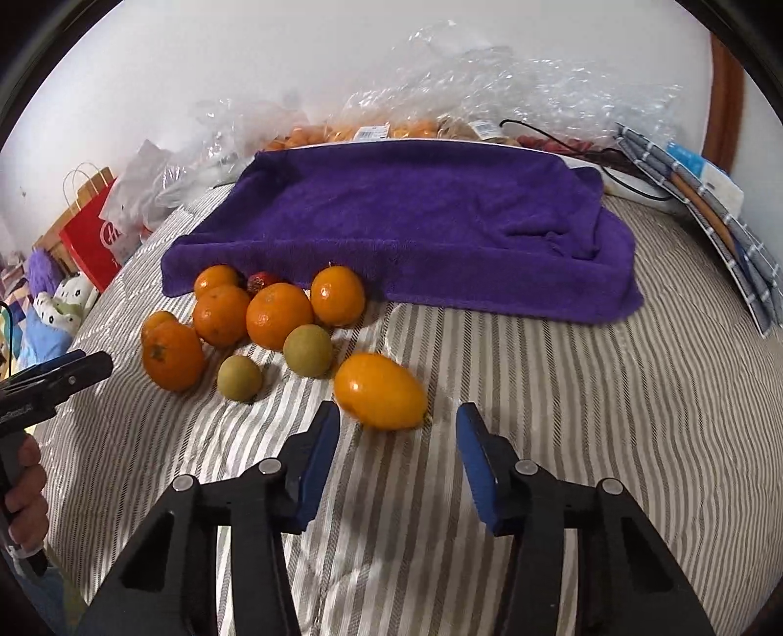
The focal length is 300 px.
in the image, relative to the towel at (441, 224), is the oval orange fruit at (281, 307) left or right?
Left
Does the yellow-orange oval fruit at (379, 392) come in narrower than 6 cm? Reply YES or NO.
YES
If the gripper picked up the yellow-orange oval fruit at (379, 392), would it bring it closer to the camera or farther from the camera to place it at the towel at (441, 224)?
Farther
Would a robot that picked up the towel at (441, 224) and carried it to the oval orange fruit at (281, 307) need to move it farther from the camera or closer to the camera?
Closer
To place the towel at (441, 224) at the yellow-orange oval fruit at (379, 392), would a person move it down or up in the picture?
Down
